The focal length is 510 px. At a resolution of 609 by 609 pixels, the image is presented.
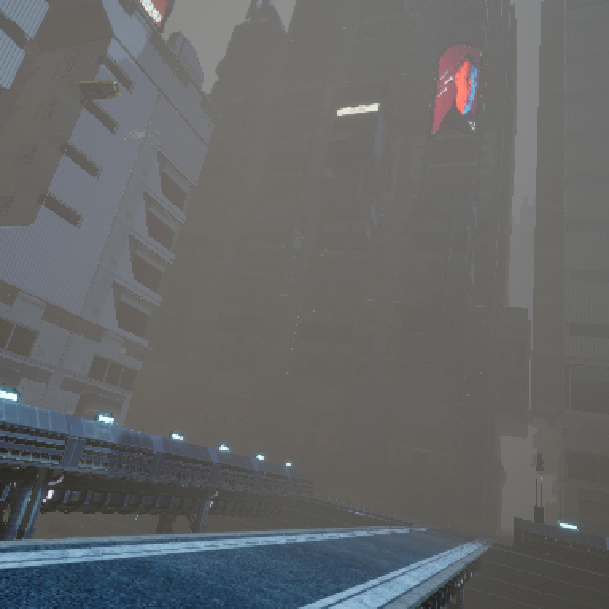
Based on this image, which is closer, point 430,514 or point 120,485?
point 120,485

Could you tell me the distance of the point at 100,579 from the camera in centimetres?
687

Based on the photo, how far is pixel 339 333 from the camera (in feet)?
197

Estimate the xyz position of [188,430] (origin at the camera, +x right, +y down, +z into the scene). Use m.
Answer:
(-15.16, 15.93, 66.15)

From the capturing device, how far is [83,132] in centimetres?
5125

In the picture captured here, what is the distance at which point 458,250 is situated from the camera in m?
58.6

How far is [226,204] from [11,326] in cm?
3885

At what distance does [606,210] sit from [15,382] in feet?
209

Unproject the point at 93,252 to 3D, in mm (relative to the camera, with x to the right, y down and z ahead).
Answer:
(-23197, -5843, 53867)

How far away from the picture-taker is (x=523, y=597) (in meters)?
36.0

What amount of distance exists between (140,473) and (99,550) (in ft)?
59.9

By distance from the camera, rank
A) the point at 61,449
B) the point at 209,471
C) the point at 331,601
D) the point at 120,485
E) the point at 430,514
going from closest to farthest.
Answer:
the point at 331,601, the point at 61,449, the point at 120,485, the point at 209,471, the point at 430,514

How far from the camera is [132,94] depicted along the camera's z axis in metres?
57.4

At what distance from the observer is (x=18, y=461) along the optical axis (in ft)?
61.7

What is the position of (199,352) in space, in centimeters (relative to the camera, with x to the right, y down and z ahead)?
(-1465, 634, 6993)

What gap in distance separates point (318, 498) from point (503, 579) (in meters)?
15.3

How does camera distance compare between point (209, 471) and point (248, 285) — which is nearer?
point (209, 471)

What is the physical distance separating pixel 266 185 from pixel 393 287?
25.8m

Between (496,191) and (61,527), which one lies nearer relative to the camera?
(61,527)

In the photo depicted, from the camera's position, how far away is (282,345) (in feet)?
216

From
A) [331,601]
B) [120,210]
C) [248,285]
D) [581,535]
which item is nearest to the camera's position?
[331,601]

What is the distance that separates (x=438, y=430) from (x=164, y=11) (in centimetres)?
5984

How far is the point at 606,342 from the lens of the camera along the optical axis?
175 ft
